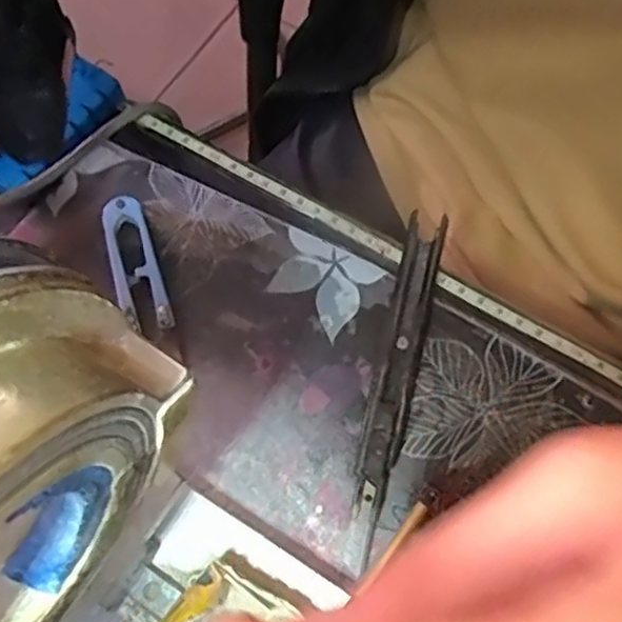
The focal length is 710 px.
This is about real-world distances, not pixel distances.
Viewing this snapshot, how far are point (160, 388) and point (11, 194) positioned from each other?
209 millimetres

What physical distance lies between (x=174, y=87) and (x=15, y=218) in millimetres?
918

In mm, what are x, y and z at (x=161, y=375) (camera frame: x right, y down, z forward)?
(-36, 16, 171)

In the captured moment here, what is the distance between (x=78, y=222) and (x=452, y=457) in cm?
20.8

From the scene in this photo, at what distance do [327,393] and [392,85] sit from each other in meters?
0.258

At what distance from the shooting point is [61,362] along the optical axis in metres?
0.138

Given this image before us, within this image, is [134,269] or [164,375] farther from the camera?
[134,269]

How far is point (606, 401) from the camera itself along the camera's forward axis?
12.11 inches

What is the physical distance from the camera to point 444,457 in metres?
0.300

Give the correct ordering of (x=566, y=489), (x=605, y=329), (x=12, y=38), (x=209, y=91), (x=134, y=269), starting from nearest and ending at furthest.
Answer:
1. (x=566, y=489)
2. (x=12, y=38)
3. (x=134, y=269)
4. (x=605, y=329)
5. (x=209, y=91)

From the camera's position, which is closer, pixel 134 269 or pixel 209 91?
pixel 134 269

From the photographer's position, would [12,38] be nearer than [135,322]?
Yes

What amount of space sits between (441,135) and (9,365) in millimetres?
386

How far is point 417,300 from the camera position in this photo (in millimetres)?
323

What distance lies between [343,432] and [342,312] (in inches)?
2.22

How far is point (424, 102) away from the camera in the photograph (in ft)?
1.538

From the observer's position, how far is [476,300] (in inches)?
13.04

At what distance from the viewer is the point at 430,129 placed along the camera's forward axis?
0.471m

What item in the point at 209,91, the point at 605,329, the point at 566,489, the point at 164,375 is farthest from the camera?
the point at 209,91

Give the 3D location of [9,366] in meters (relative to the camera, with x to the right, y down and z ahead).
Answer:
(-0.055, 0.010, 0.130)

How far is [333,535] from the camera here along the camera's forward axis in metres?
0.289

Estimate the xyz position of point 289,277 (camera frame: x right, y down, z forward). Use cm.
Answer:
(-1.0, -1.6, 33.5)

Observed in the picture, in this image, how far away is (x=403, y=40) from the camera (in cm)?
49.4
